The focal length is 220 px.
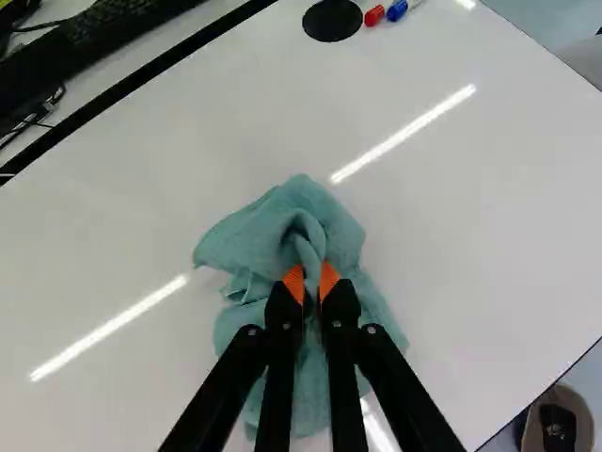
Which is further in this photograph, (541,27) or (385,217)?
(541,27)

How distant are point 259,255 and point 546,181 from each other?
1.049ft

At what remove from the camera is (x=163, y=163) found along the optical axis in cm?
30.1

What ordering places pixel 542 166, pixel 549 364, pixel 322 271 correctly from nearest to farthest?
pixel 322 271 < pixel 549 364 < pixel 542 166

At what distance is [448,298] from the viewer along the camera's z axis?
0.743ft

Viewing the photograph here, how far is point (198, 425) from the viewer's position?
8.2 cm

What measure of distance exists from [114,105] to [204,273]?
308mm

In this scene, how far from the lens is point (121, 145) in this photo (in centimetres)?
31.6

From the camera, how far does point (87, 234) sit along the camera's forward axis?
28.5 cm

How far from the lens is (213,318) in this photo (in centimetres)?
24.4

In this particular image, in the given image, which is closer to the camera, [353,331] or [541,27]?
[353,331]

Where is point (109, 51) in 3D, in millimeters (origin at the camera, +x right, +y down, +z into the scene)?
(-326, -299, 355)

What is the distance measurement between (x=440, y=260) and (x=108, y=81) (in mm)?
539

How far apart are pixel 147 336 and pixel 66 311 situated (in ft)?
0.381

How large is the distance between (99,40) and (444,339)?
0.617 m

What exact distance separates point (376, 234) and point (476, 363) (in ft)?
0.505

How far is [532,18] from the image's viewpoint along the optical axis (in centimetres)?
30.2

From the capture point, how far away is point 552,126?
0.848 ft

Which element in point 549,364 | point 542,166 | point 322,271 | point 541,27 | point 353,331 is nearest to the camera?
point 353,331

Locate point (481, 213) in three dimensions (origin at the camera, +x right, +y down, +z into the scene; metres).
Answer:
(0.188, -0.022, 0.244)

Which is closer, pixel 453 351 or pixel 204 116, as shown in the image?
pixel 453 351

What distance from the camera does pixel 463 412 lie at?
20.1 centimetres

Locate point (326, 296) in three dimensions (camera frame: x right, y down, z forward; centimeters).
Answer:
(1.1, 3.9, 13.9)
